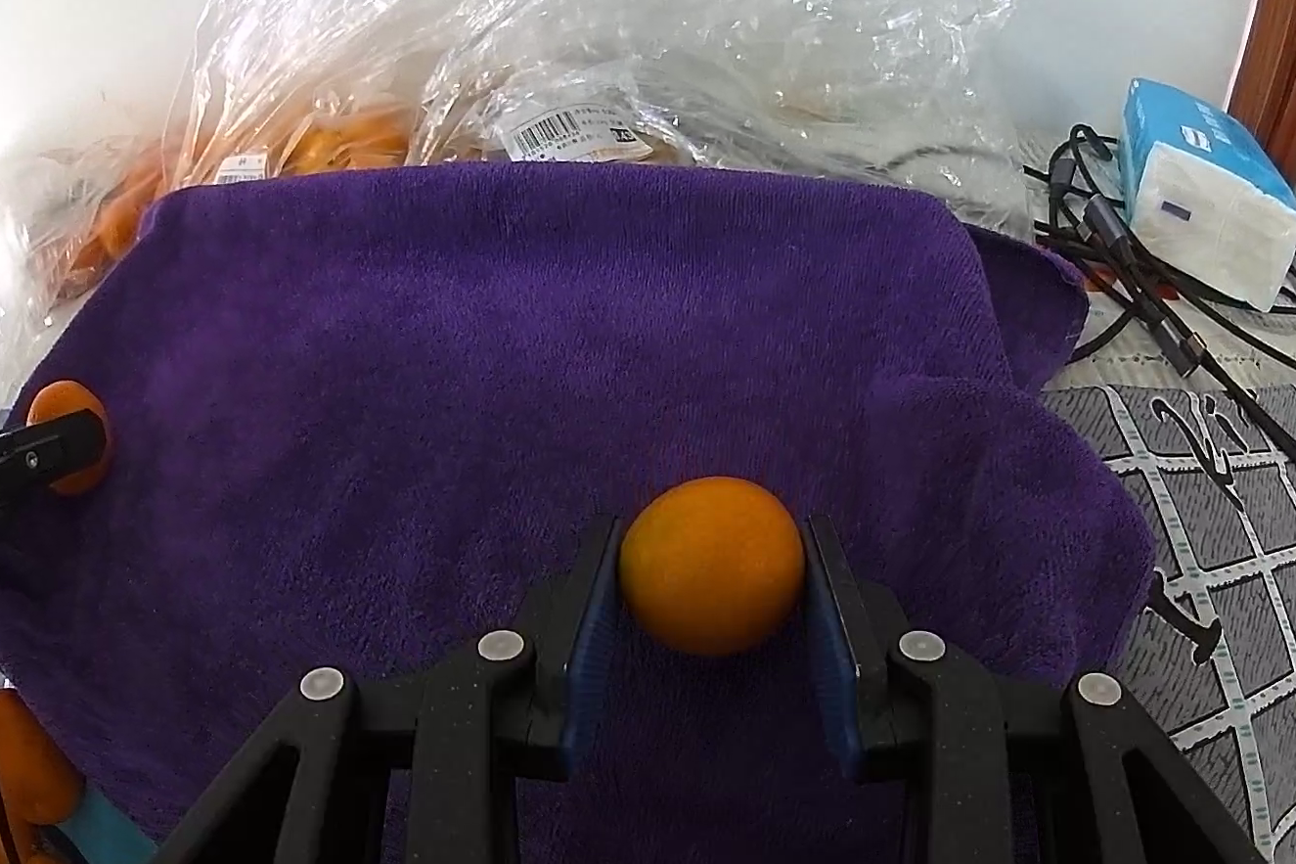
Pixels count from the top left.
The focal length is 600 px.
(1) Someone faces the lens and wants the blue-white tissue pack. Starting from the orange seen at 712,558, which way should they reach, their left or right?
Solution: Left.
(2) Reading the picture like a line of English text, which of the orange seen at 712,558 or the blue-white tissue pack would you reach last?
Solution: The blue-white tissue pack.
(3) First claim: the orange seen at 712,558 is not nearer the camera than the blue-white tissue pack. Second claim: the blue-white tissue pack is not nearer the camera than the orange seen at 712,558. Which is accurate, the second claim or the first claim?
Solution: The second claim.
